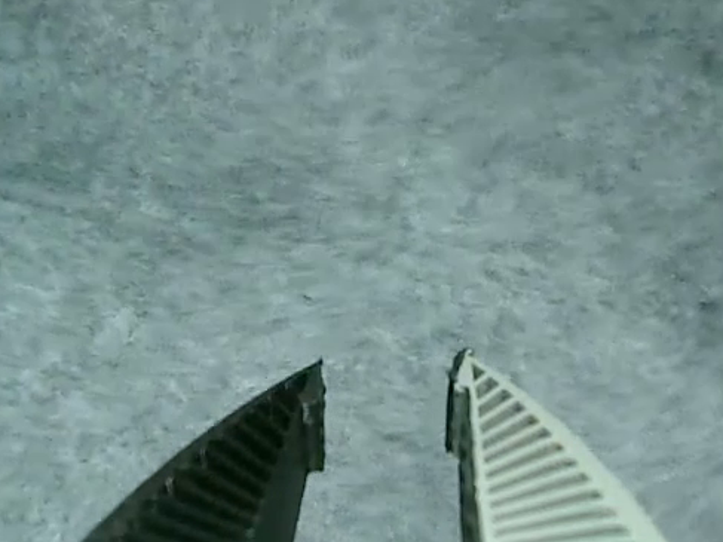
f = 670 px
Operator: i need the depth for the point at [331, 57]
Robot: 0.180 meters
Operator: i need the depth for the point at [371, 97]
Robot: 0.180 meters
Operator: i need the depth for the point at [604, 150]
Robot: 0.180 meters
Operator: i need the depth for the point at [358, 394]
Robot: 0.181 meters
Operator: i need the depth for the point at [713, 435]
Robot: 0.180 meters
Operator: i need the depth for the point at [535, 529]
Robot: 0.084 meters
